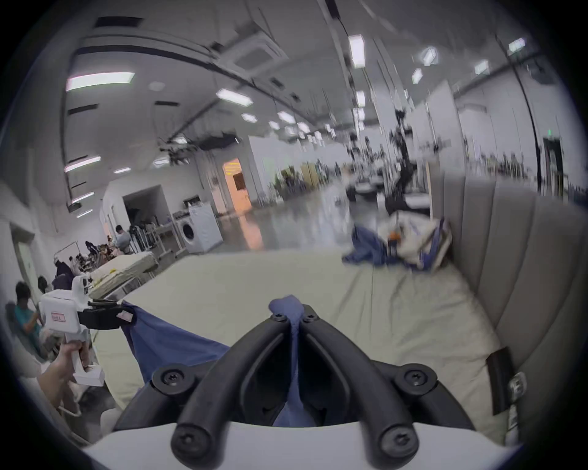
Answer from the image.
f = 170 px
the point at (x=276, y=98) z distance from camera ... 4752 millimeters
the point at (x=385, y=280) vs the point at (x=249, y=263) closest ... The point at (x=385, y=280)
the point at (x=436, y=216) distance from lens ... 634 millimeters
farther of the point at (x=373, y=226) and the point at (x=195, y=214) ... The point at (x=195, y=214)
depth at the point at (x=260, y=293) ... 710 millimeters
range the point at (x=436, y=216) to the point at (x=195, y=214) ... 3303 millimeters
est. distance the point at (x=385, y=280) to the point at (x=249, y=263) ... 756 millimeters
